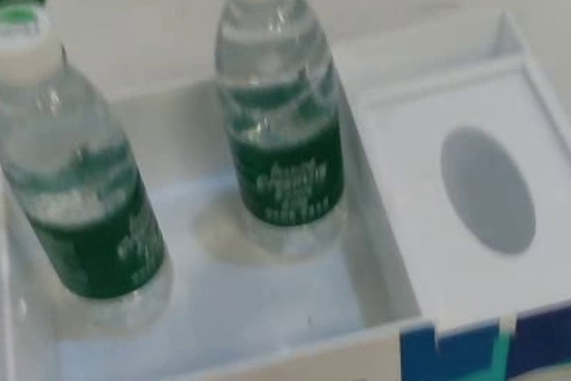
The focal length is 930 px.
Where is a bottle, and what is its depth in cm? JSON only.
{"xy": [276, 75], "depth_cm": 44.6}
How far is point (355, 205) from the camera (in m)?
0.57
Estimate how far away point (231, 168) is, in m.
0.59
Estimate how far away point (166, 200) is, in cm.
58.9
